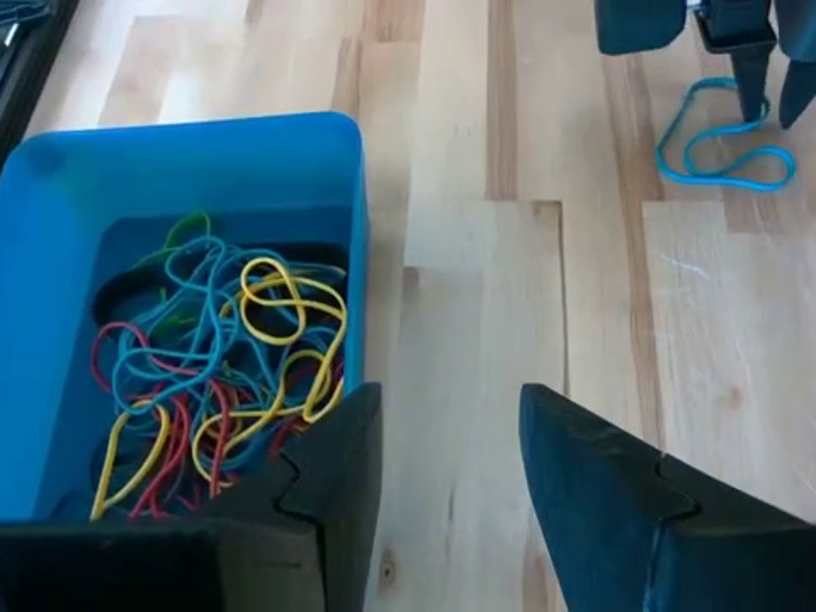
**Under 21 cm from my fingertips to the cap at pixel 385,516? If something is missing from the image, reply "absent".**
absent

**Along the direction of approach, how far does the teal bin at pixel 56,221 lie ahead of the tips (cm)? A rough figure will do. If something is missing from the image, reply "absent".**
Something like 21 cm.

